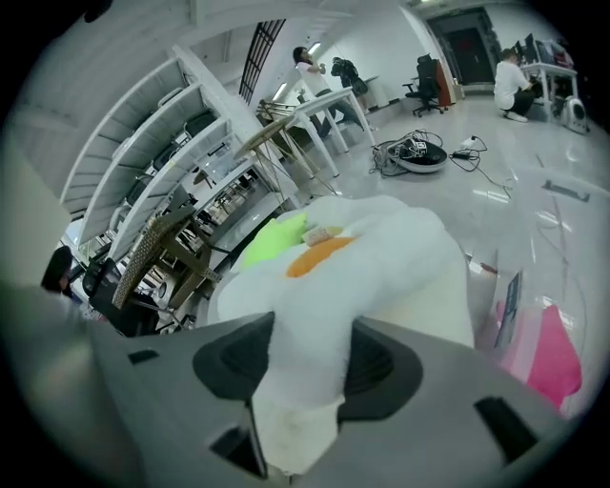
[INFO] camera-nearest of point [313, 178] and point [235, 141]: point [235, 141]
[INFO] camera-to-point [257, 240] distance: 49 cm
[INFO] camera-nearest of point [398, 342] and point [221, 179]: point [398, 342]
[INFO] distance from camera to point [224, 331]: 7 cm
[INFO] straight-line distance point [398, 342] to point [182, 280]: 139 cm
